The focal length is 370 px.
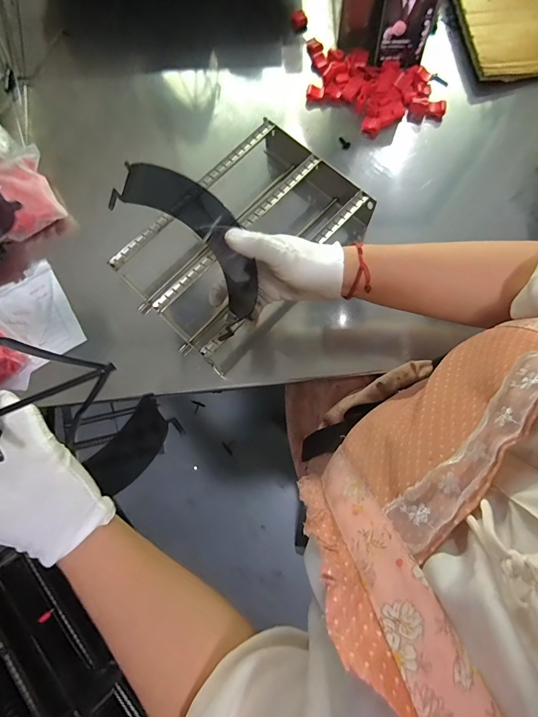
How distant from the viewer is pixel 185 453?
4.355 ft

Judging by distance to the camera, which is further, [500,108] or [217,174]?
[500,108]

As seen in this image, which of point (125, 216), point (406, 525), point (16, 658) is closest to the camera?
point (406, 525)

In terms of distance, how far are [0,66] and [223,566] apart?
4.473ft

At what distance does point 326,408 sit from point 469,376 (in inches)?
10.85

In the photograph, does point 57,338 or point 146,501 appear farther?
point 146,501

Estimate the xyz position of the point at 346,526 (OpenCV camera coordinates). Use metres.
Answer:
(0.049, 0.105, 0.236)

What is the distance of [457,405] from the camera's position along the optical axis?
257 millimetres

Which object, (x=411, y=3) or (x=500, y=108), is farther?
(x=500, y=108)

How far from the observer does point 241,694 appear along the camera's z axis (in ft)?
0.825

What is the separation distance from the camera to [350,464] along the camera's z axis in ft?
0.924

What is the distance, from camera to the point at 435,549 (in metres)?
0.198

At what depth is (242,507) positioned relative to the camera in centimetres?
132.8

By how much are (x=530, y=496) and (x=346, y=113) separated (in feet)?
2.032

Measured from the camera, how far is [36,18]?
64.2 centimetres

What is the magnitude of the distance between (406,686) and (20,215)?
0.652m

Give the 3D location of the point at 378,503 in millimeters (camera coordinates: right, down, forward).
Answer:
(70, 92, 238)

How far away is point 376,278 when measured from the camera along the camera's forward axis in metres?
0.355

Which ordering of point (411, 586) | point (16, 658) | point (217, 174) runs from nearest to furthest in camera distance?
1. point (411, 586)
2. point (217, 174)
3. point (16, 658)

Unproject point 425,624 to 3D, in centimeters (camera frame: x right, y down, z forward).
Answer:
(7.4, 12.5, 17.8)

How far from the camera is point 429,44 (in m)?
0.605

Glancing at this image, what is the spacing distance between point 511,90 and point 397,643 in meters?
0.772

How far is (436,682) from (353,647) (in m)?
0.035
